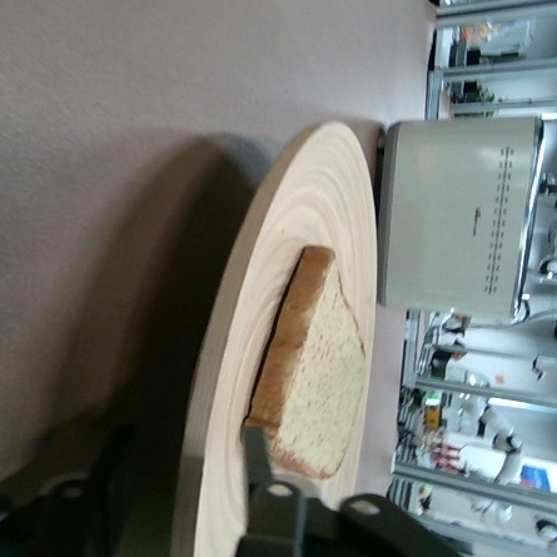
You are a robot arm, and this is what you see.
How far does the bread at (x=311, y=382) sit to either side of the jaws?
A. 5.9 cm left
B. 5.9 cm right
B. 5.9 cm right
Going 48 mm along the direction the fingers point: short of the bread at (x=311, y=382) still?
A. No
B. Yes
B. Yes
